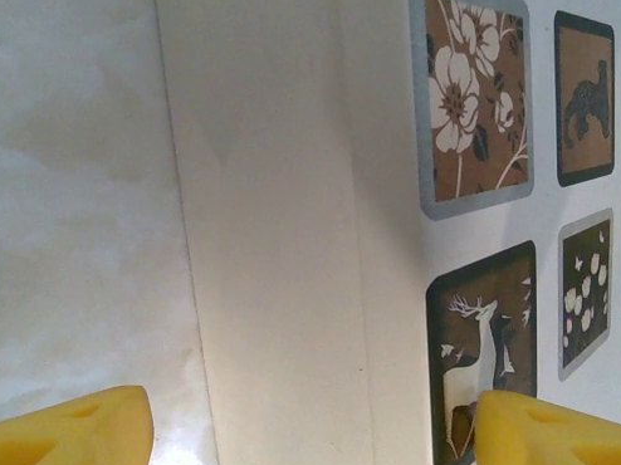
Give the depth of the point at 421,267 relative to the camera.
around 7.9 centimeters
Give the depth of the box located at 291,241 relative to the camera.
around 10.2 centimeters
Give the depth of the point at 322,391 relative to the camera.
around 10.2 centimeters
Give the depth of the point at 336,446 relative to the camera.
around 10.1 centimeters
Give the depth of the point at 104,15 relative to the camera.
around 12.6 centimeters
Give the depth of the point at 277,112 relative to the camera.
around 9.9 centimeters
